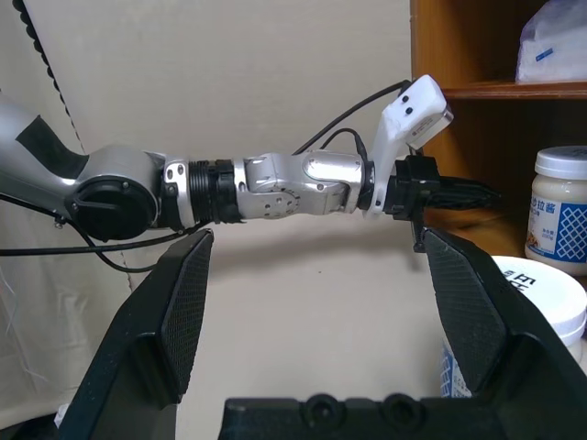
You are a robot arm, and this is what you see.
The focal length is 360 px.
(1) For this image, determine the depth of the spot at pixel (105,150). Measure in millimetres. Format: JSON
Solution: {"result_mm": 297}
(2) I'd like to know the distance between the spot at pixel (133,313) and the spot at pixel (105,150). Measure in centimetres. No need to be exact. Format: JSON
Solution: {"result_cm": 27}
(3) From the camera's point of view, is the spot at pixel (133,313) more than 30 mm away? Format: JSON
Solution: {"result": true}
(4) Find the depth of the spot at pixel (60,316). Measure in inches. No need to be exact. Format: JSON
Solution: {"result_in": 39}
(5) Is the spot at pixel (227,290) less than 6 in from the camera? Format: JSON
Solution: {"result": false}
